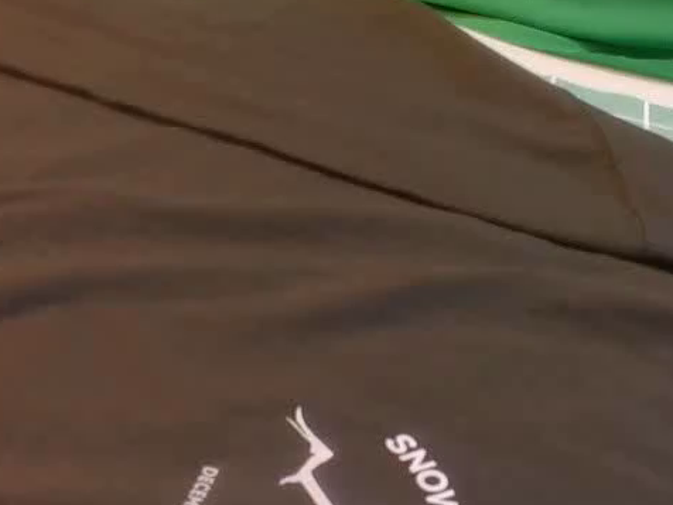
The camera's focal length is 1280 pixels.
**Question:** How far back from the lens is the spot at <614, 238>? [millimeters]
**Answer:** 496 mm

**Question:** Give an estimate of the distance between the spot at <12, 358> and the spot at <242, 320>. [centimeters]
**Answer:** 7.0 cm

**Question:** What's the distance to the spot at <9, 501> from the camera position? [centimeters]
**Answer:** 33.5 cm

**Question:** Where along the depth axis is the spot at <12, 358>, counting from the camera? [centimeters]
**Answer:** 38.5 cm

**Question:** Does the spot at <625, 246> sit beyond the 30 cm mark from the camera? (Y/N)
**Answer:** Y

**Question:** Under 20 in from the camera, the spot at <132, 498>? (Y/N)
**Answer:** Y

